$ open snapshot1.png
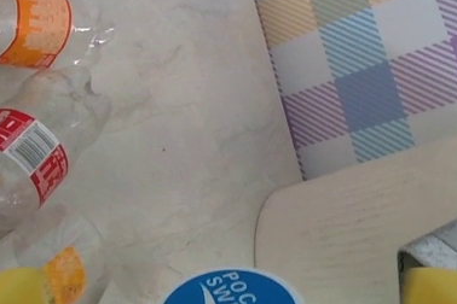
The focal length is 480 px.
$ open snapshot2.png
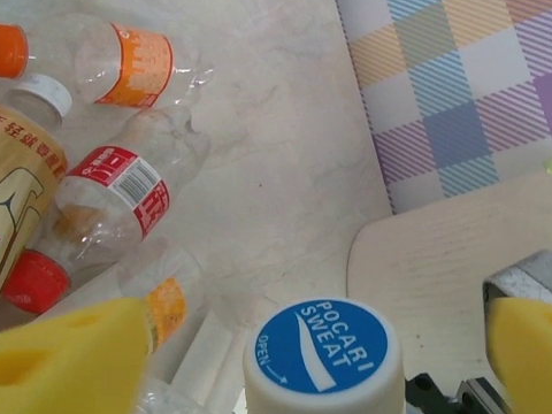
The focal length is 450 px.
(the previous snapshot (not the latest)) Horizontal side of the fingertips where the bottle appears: left
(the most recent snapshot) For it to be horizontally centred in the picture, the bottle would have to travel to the right.
